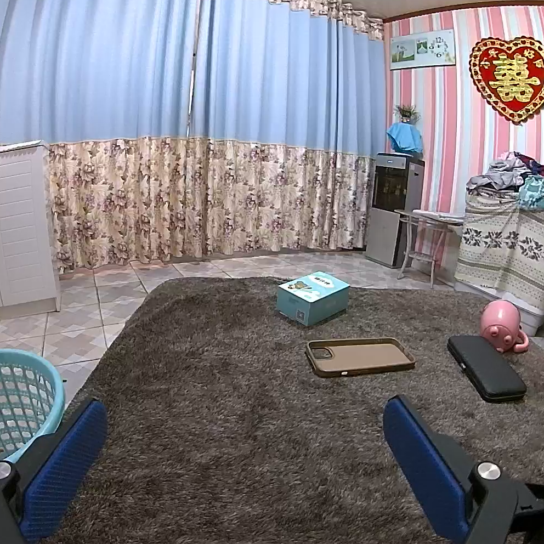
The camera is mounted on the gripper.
1. If one sentence says the pink pig-shaped mug is not left of centre and another says the pink pig-shaped mug is not right of centre, which sentence is wrong, the first or the second?
The second.
2. Where should a highlight box go to cover the pink pig-shaped mug, right or left?
Right.
